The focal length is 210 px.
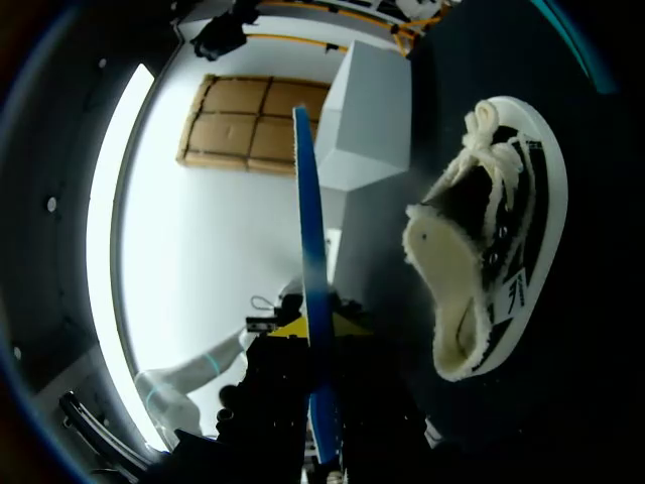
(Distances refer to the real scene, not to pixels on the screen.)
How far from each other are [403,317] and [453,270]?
7.29 inches

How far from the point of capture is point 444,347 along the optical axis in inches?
6.22

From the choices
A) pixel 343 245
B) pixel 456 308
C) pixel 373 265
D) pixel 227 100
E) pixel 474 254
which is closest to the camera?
pixel 474 254

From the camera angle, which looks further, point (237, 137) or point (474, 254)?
point (237, 137)

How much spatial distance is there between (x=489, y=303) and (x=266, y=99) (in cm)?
171.2

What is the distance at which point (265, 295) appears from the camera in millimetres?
1498

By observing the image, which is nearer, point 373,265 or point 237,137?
point 373,265

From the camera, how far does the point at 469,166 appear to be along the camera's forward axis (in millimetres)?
122

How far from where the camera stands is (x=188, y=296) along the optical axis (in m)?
1.375

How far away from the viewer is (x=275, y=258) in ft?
4.912

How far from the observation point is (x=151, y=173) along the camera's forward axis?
127.4 cm

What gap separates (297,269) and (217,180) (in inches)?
35.04

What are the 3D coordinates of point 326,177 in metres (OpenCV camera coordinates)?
(0.008, -0.165, 0.566)

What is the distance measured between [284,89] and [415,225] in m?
1.675

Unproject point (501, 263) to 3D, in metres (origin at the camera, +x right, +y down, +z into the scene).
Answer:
(0.107, 0.015, 0.094)

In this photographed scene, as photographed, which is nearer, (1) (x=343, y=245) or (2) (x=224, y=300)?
(1) (x=343, y=245)

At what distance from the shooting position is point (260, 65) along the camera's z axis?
1289mm

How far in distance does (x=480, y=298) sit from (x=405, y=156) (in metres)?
0.326

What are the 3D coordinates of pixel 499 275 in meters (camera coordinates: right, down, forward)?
(0.107, 0.022, 0.095)

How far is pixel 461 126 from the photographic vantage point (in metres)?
0.217

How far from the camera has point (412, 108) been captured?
1.123 ft

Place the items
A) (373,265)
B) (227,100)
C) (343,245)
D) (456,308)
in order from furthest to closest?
(227,100)
(343,245)
(373,265)
(456,308)

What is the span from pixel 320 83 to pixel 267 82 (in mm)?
424
